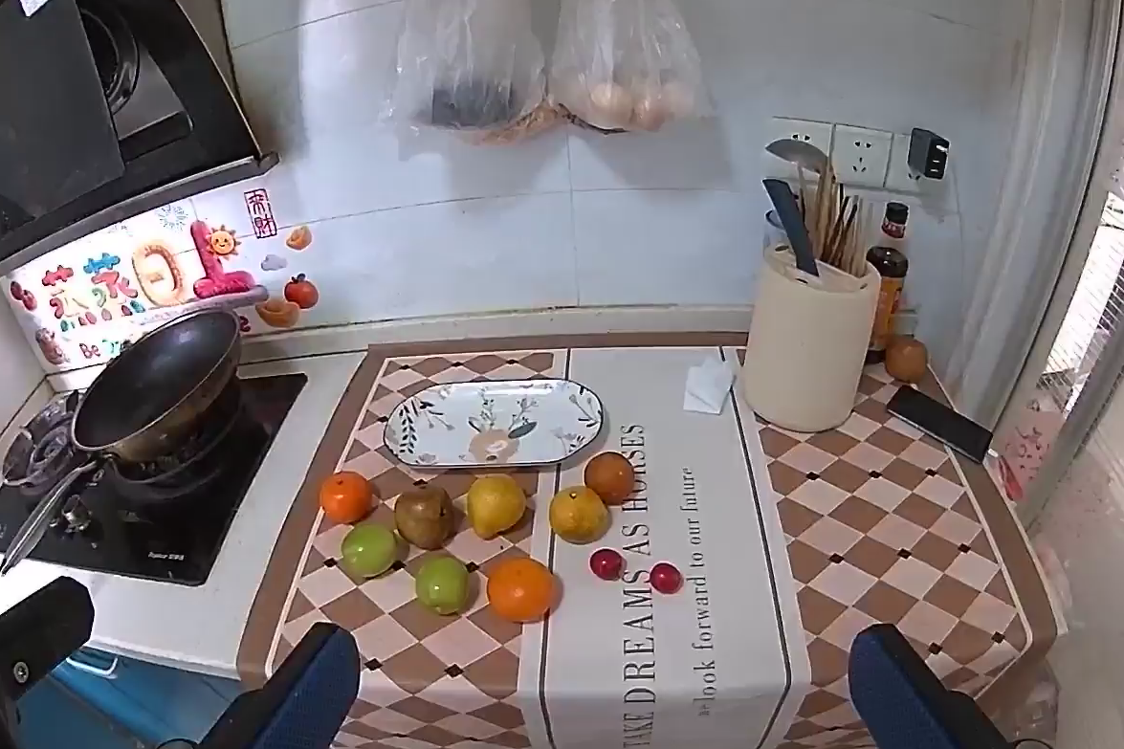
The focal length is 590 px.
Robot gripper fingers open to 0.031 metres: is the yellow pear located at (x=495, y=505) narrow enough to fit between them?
no
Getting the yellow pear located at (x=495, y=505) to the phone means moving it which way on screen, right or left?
right
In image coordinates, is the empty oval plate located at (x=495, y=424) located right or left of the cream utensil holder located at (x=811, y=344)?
left
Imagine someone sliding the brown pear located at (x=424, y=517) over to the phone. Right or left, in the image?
right
